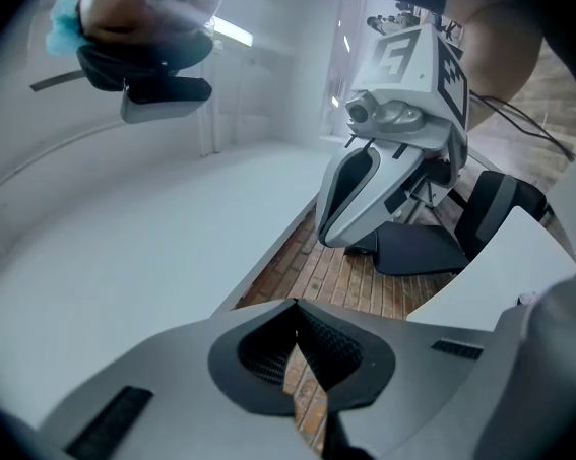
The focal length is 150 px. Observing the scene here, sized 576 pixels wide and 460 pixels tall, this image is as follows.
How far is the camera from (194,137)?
149.8cm

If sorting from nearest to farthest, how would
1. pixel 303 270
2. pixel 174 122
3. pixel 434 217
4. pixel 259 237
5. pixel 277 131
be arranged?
pixel 259 237, pixel 303 270, pixel 174 122, pixel 434 217, pixel 277 131

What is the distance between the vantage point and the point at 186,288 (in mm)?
416

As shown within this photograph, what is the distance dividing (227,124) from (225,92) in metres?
0.43

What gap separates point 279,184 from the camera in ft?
3.61

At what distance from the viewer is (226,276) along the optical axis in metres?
0.48

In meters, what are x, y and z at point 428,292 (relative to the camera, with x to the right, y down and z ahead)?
(0.773, 0.361, 0.635)

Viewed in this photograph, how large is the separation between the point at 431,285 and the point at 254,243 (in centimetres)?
101.4

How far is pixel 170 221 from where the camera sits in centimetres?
63.1

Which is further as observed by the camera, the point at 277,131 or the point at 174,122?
the point at 277,131

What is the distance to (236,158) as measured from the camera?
4.885 feet

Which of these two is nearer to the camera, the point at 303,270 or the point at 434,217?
the point at 303,270

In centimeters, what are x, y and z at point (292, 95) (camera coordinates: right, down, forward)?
(5.2, -246.0, 225.4)

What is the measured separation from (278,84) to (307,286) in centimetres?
327.3

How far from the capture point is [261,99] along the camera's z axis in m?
2.14

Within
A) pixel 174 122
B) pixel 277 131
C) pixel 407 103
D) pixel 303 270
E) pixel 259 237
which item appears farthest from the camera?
pixel 277 131

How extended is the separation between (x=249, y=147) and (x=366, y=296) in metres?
2.19

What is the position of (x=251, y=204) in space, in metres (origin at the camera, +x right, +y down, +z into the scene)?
(-0.203, -0.140, 0.832)

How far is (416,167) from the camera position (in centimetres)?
8.1

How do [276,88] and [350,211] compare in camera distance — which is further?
[276,88]

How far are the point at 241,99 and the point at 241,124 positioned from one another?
38.5 centimetres

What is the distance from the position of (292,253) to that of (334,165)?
66.2 cm

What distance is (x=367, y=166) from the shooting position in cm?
13.2
